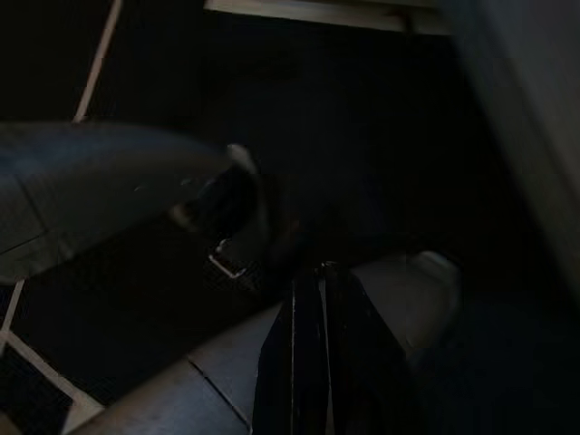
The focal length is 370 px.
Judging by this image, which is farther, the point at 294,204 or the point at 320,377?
the point at 294,204

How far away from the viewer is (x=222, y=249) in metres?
0.487

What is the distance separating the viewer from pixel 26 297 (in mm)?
892

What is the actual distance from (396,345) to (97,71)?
1027 millimetres

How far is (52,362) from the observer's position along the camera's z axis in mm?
831

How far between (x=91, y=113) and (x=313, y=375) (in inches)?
38.55

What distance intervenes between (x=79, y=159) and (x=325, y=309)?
20.9 cm

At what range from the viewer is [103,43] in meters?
0.903

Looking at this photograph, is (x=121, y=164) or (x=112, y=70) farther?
(x=112, y=70)

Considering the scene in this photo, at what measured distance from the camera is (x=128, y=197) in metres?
0.275

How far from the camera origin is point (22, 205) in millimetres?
213

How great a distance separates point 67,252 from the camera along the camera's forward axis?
0.844 feet

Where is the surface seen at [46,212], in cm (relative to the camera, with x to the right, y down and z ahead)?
(-15.0, 0.0, 22.6)

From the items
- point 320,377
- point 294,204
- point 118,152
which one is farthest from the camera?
point 294,204

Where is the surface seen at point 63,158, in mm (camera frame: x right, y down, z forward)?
(-139, -33, 225)

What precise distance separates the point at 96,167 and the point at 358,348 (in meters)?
0.227

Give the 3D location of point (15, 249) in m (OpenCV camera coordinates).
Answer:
(-0.169, 0.023, 0.226)

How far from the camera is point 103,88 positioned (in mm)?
881

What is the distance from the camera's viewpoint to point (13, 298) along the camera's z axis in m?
0.905

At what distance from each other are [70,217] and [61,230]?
0.010 meters

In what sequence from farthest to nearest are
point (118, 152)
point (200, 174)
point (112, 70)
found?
1. point (112, 70)
2. point (200, 174)
3. point (118, 152)

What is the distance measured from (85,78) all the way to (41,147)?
0.824m

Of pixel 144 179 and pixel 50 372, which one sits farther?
pixel 50 372
